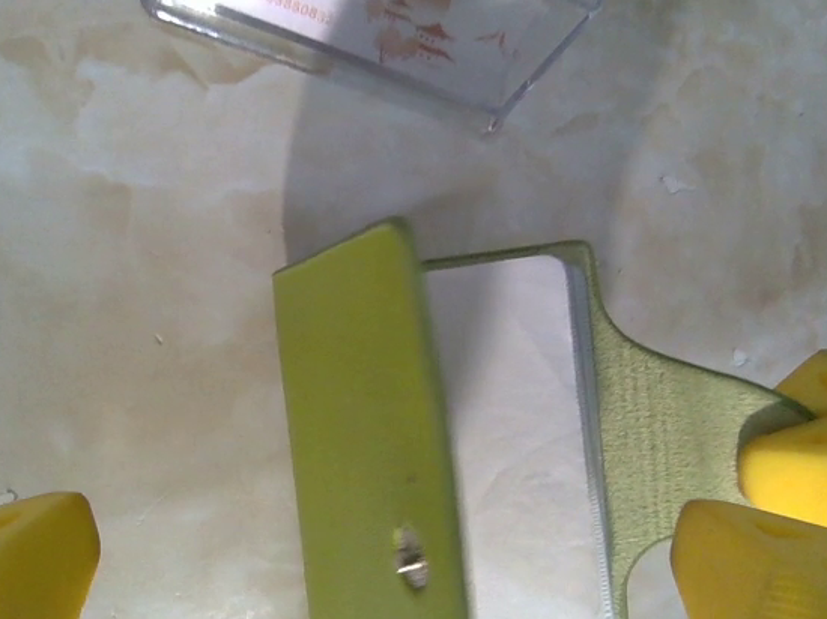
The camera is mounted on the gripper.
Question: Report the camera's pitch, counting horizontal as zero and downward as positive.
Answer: Approx. 63 deg

